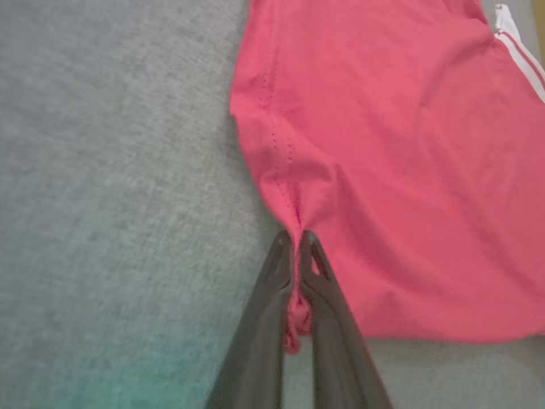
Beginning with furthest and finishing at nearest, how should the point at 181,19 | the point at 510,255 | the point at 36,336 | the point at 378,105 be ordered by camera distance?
the point at 510,255
the point at 378,105
the point at 181,19
the point at 36,336

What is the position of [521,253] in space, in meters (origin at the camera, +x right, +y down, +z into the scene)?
(0.189, 0.037, 0.190)

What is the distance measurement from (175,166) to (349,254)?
82 millimetres

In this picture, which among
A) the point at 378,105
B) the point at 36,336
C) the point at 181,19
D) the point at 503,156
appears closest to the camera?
the point at 36,336

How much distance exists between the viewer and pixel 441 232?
0.160 meters

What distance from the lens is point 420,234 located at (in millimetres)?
150

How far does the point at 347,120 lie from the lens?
138 mm

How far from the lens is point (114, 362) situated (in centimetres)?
8.3

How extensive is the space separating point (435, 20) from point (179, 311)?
0.820ft

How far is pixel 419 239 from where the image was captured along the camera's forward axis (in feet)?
0.490

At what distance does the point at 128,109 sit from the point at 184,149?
0.021 m

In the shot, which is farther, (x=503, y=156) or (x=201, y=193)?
(x=503, y=156)

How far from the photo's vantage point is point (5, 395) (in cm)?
7.1

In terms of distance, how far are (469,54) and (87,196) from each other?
28.1cm

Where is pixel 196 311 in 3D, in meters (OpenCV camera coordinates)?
(-0.026, 0.037, 0.095)

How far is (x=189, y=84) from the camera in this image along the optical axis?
0.105m

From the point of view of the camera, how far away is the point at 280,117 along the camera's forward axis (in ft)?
0.387

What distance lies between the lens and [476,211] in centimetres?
17.3

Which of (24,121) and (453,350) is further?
(453,350)

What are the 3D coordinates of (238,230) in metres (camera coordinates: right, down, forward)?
(-0.013, 0.010, 0.105)

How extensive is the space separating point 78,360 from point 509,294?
24.5 centimetres

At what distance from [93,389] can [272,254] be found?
0.065 metres

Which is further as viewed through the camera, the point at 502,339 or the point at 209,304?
the point at 502,339
